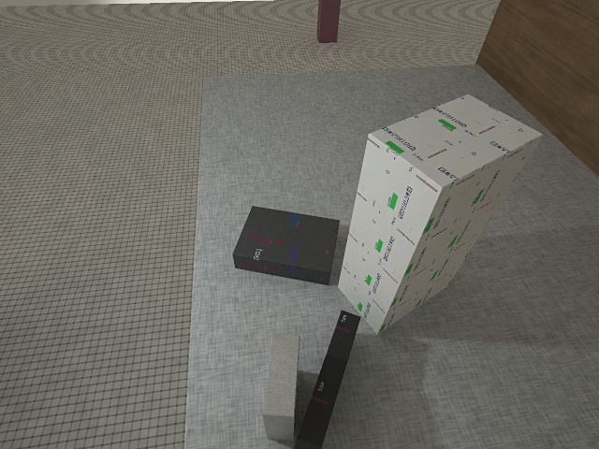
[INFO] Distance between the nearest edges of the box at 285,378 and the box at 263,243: 0.122m
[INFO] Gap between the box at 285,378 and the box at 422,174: 0.108m
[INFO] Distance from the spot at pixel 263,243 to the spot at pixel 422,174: 0.276m
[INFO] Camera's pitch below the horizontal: 49 deg
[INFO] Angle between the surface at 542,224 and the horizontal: 0 deg
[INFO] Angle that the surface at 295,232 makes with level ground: 0 deg
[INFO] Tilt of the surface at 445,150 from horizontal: 0 deg
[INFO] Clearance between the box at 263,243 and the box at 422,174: 0.013m
